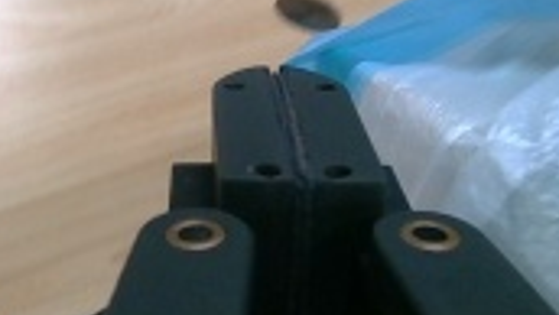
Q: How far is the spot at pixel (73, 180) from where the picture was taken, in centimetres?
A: 34.3 centimetres
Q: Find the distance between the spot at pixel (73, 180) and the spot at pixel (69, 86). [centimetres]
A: 7.1 centimetres
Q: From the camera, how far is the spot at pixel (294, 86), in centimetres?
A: 11.9 centimetres
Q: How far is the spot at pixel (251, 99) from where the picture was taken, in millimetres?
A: 111 millimetres
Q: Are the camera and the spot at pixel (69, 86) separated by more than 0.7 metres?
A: No
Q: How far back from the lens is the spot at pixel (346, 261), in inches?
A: 3.5 inches
